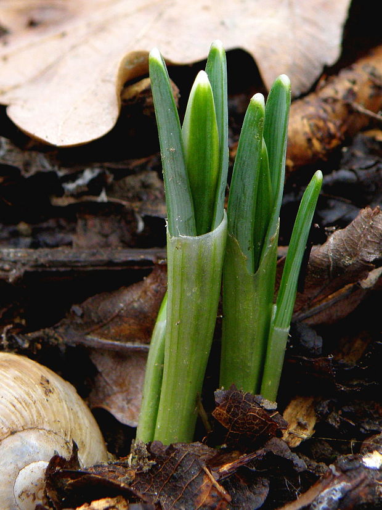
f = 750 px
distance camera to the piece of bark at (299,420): 141 millimetres.
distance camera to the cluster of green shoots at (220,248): 125 millimetres.
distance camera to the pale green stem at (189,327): 129 millimetres.
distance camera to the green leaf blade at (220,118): 122 millimetres.
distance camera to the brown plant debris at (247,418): 130 millimetres.
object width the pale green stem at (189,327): 8 millimetres.
